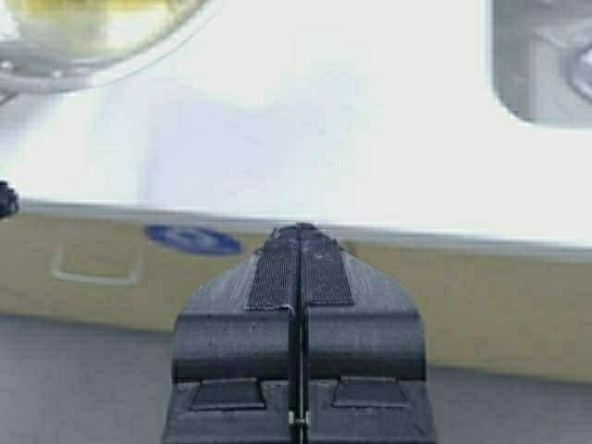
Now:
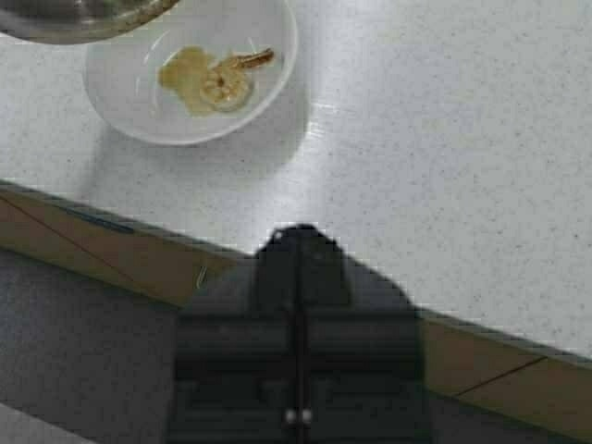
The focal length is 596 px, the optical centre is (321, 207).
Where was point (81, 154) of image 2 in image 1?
out of view
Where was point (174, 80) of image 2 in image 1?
out of view
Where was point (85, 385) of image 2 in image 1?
out of view
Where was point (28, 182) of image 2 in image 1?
out of view
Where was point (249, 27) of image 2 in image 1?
out of view
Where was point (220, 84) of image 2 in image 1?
out of view
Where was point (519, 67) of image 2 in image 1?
out of view
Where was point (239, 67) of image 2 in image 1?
out of view
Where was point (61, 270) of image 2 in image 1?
out of view
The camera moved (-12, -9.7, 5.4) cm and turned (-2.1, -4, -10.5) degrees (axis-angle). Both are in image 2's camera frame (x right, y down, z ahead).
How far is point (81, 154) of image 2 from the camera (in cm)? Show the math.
Match in image 1: out of view, so can't triangulate
Depth by eye ≈ 41.7 cm
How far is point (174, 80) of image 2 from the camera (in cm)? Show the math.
Match in image 1: out of view, so can't triangulate
Depth by eye ≈ 41.5 cm
